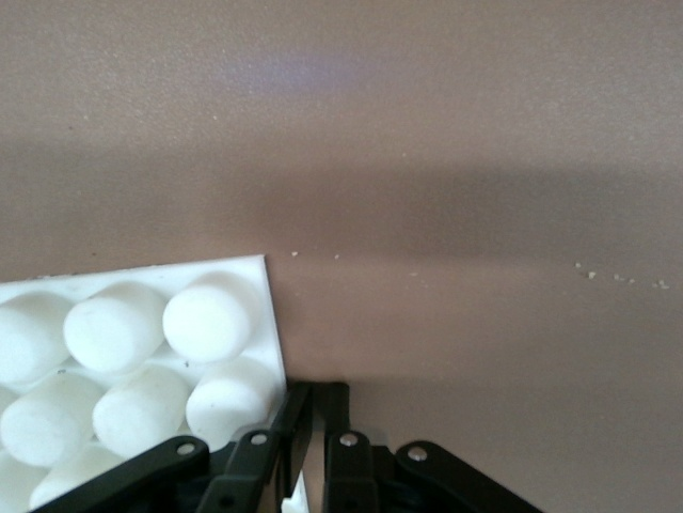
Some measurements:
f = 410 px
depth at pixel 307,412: 14.5 cm
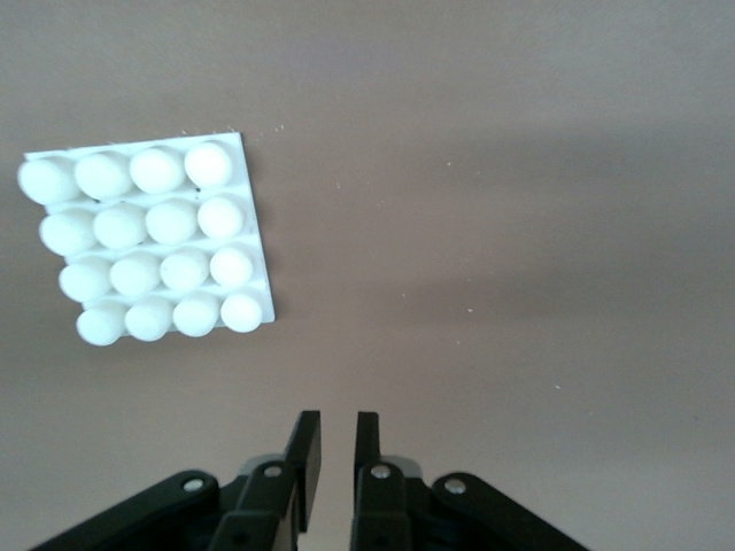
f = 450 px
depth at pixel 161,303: 29.4 cm
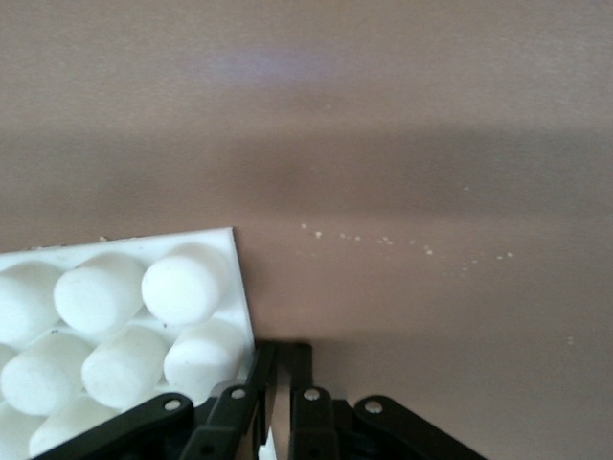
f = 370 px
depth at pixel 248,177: 13.5 cm
